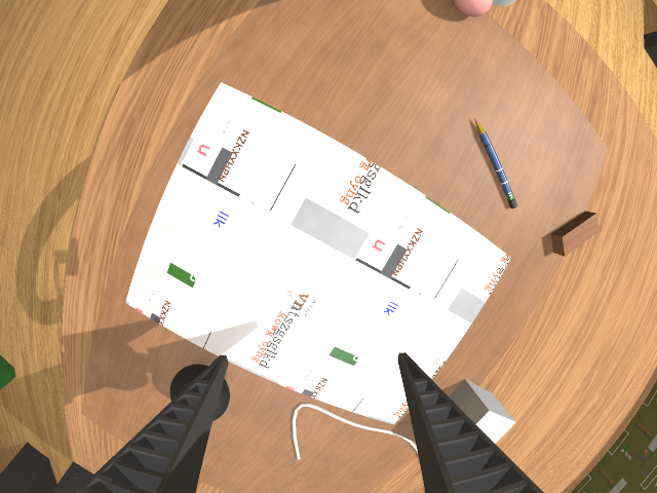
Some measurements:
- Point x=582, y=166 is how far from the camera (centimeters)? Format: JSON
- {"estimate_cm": 23.9}
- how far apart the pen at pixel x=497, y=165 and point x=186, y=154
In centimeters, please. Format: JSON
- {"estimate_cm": 25.7}
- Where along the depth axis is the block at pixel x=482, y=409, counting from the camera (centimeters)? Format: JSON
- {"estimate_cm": 22.9}
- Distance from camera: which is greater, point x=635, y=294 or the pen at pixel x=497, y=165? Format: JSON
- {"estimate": "point x=635, y=294"}
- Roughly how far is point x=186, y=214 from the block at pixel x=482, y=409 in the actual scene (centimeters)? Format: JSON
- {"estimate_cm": 31.4}
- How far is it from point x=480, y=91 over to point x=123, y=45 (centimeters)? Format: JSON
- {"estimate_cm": 112.3}
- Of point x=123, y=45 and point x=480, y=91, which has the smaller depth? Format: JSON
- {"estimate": "point x=480, y=91"}
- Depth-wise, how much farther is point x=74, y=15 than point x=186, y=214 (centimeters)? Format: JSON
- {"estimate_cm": 41.7}
